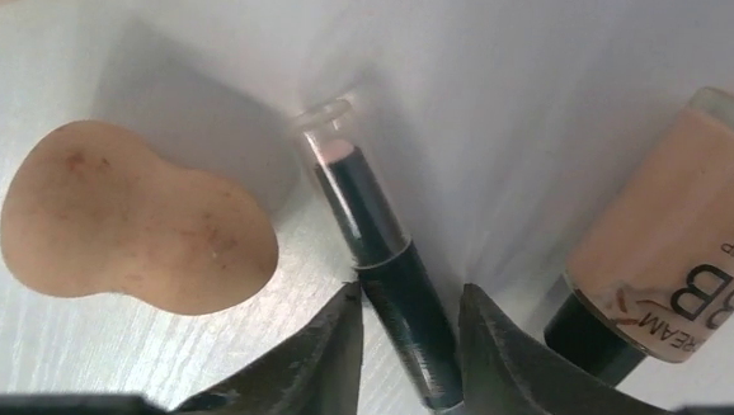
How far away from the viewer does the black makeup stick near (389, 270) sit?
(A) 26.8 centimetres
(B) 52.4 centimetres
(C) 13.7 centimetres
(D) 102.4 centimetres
(C) 13.7 centimetres
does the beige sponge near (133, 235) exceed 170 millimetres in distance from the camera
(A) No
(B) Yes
(A) No
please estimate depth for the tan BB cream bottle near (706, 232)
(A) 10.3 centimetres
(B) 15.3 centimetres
(A) 10.3 centimetres
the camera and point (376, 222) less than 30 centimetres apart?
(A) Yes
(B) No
(A) Yes
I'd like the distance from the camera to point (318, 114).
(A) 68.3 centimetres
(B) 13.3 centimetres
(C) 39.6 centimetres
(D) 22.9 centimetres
(B) 13.3 centimetres
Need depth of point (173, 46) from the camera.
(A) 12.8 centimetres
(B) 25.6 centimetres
(A) 12.8 centimetres
